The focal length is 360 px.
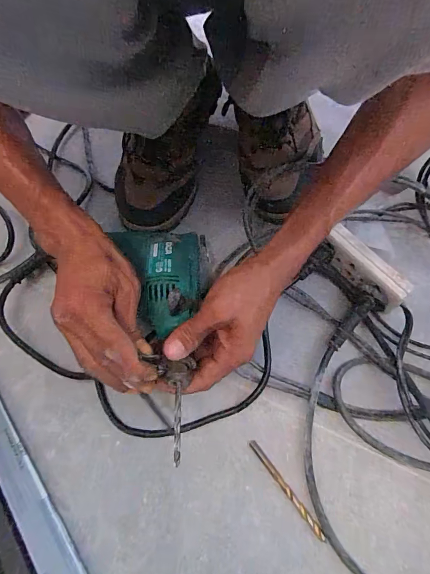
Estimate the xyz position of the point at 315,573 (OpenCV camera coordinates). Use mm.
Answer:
(82, 233, 289)

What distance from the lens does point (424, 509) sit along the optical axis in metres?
0.309

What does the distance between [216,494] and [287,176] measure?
0.335 metres

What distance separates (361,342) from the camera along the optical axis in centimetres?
36.5

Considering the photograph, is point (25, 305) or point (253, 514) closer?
point (253, 514)

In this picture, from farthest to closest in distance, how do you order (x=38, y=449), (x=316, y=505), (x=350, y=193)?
(x=38, y=449) → (x=316, y=505) → (x=350, y=193)

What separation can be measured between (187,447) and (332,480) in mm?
134

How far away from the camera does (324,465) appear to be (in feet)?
1.061

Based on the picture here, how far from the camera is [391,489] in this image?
0.318m

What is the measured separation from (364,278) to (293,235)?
0.117 m

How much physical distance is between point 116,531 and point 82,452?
75 mm

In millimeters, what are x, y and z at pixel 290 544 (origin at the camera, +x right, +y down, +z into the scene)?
(63, 216, 299)

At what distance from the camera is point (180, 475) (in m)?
0.327

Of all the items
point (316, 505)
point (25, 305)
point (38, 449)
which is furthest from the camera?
point (25, 305)

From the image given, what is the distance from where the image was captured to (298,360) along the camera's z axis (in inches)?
14.48

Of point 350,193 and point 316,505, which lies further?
point 316,505

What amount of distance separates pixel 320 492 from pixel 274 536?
0.054 m

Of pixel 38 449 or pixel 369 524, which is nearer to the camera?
pixel 369 524

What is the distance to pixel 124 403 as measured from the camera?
384 mm

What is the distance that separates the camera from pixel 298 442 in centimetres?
32.9

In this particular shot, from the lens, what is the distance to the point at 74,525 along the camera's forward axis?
12.11 inches

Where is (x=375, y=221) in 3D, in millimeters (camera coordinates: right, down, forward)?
(187, -77, 417)
